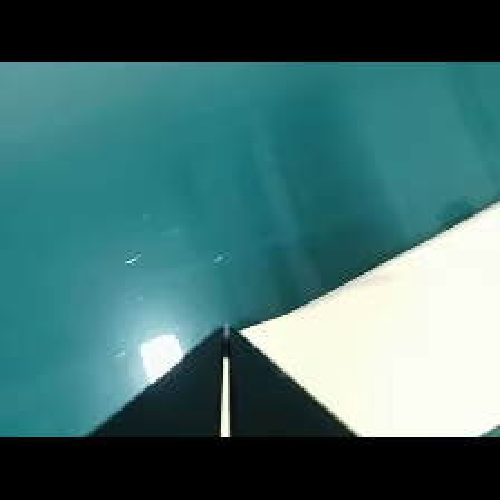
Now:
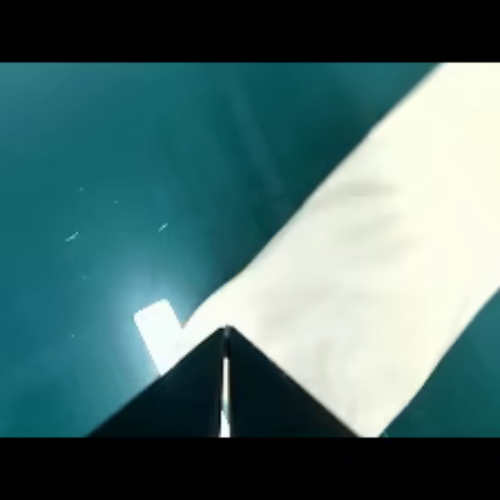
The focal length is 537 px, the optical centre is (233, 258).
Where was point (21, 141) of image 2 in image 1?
[96, 167]
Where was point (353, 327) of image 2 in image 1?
[394, 369]
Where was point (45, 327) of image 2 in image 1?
[100, 341]
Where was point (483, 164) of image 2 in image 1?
out of view
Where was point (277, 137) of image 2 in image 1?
[334, 185]
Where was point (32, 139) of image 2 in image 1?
[106, 166]
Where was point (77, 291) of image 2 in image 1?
[133, 310]
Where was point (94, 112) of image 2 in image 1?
[166, 147]
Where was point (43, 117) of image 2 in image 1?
[119, 146]
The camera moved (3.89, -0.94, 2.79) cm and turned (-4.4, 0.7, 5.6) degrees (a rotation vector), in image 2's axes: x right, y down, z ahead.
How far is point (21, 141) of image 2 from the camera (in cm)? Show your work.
Same point in image 1: (96, 167)
Lens distortion: small
With the camera's turn undone = (96, 167) rotated by (4.4, -0.7, -5.6) degrees = (76, 138)
Parallax in x = 76 - 21 = 55 px
Pixels from centre = 76 - 233 = -157 px
Depth = (focal length * move right - pixels from centre * move ahead) / parallax = (537 * 3.89 - (-157) * 2.79) / 55 = (2088.93 - (-438.03)) / 55 = 2526.96 / 55 = 45.9 cm
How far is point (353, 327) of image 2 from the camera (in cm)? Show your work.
Same point in image 1: (394, 369)
Lens distortion: small
With the camera's turn undone = (394, 369) rotated by (4.4, -0.7, -5.6) degrees = (393, 311)
Parallax in x = 393 - 353 = 40 px
Pixels from centre = 393 - 233 = 160 px
Depth = (focal length * move right - pixels from centre * move ahead) / parallax = (537 * 3.89 - 160 * 2.79) / 40 = (2088.93 - 446.4) / 40 = 1642.53 / 40 = 41.1 cm
